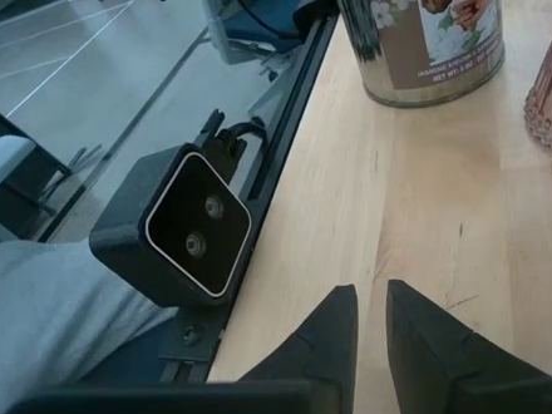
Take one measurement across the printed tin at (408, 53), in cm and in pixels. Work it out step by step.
Real size ≈ 7.4 cm
Edges: (355, 53), (503, 53)
Apparent size = 503 - 355 = 148 px
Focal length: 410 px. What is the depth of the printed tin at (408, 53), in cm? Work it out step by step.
Depth = focal length * real size / apparent size = 410 * 7.4 / 148 = 20.5 cm
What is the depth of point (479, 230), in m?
0.15
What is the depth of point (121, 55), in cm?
308.1
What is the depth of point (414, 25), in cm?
17.9
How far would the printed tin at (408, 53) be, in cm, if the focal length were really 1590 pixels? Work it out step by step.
Depth = focal length * real size / apparent size = 1590 * 7.4 / 148 = 79.5 cm
